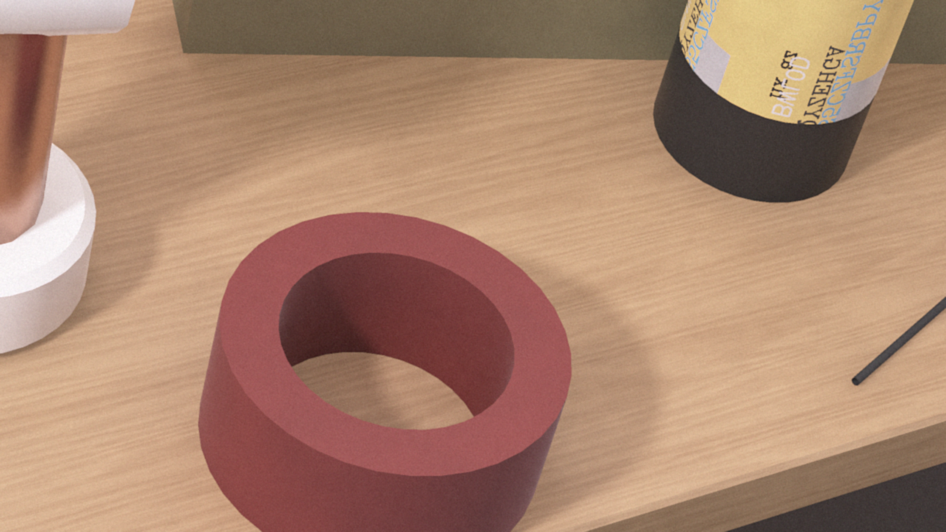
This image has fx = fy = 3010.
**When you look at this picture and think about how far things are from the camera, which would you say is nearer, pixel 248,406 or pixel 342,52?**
The nearer one is pixel 248,406.

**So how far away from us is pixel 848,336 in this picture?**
Around 1.065 m.

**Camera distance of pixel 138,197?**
I'd estimate 1.041 m.

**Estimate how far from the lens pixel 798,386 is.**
1.042 m.

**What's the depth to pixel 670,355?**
It's 1.040 m away.

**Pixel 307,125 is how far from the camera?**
It's 1.084 m away.

